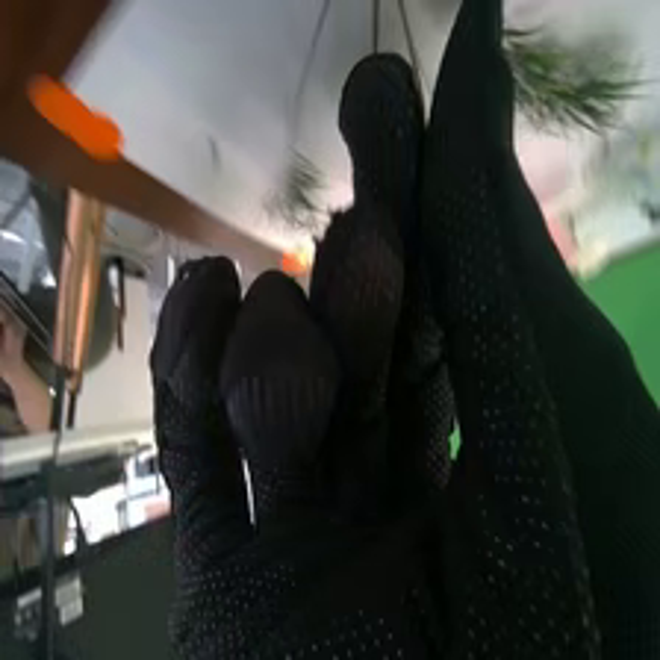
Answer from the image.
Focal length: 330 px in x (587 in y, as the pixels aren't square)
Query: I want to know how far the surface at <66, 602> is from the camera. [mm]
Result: Roughly 519 mm
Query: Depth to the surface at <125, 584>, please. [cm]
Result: Roughly 57.3 cm
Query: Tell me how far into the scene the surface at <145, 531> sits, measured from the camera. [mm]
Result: Roughly 611 mm
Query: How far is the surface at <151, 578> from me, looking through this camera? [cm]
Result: Roughly 60.3 cm
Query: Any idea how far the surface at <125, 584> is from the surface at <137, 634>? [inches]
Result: Roughly 2.1 in
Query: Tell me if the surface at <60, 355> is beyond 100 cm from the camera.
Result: No
